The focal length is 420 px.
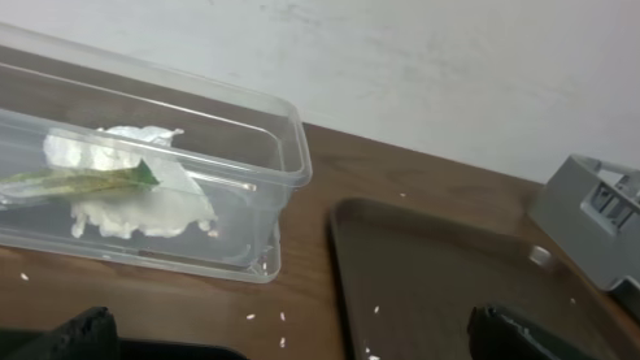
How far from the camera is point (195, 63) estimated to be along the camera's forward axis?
1.840 feet

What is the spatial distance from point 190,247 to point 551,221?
49.9 centimetres

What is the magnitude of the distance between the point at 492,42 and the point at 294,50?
0.287 meters

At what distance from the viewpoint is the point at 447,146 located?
0.704 m

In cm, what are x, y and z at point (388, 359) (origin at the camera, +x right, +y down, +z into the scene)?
(5.0, 13.1, 31.2)

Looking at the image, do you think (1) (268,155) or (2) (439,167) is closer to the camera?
(1) (268,155)

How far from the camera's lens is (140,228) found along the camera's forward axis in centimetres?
29.4

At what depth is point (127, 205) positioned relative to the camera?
282 mm

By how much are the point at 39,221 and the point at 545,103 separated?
27.76 inches

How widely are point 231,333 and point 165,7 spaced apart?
1.382 ft

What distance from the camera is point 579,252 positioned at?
548 millimetres

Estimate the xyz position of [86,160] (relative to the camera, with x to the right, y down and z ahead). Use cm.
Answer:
(-14.7, -1.2, 25.4)

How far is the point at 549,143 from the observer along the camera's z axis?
0.735m

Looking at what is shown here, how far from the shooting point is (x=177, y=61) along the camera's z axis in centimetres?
55.5

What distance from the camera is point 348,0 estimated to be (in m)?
0.555

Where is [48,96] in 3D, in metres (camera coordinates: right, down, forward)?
(-0.236, -0.072, 0.348)

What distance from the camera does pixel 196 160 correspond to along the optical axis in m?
0.261

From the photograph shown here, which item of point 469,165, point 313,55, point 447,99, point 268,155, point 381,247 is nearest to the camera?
point 268,155

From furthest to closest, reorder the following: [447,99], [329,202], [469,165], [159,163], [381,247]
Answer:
1. [469,165]
2. [447,99]
3. [329,202]
4. [381,247]
5. [159,163]

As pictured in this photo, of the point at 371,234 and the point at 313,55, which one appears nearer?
the point at 371,234

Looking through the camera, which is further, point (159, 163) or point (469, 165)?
point (469, 165)

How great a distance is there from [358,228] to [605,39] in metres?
0.506

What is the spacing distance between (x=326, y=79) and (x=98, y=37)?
30.9 cm
